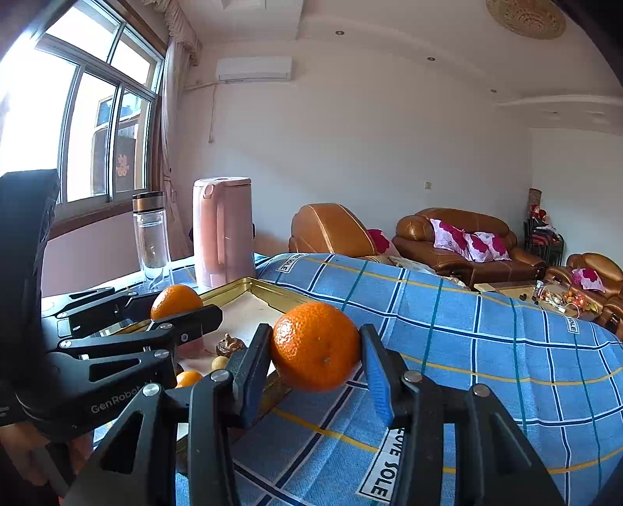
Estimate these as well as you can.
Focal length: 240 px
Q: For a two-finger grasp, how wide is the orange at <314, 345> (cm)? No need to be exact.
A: 4 cm.
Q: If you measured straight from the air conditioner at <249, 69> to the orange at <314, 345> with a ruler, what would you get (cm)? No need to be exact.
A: 273 cm.
